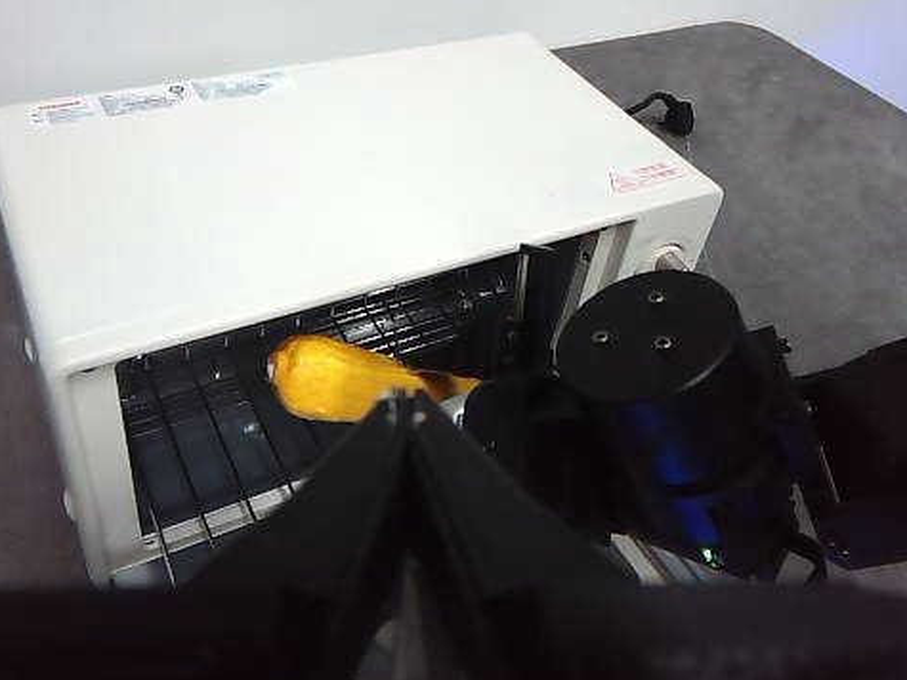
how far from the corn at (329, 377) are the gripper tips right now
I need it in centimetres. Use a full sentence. From the fingertips, the distance to the corn at (329, 377) comes to 32.7 cm.
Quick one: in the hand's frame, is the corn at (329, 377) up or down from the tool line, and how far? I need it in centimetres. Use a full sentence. The TCP, moving up or down in the tool frame to center on the corn at (329, 377), needs to go 14.9 cm down.
